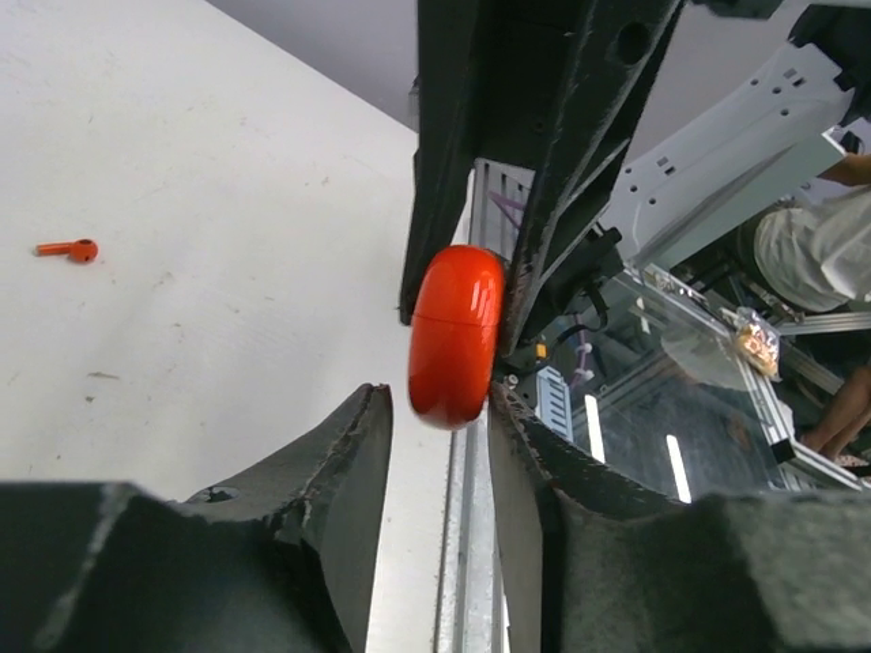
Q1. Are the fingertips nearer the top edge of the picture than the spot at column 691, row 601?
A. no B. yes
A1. B.

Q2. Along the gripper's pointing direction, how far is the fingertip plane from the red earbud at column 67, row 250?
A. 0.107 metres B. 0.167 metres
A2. B.

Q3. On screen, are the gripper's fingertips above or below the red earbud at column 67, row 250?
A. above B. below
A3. B.

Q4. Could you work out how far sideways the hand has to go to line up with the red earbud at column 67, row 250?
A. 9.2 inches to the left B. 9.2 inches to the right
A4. A.

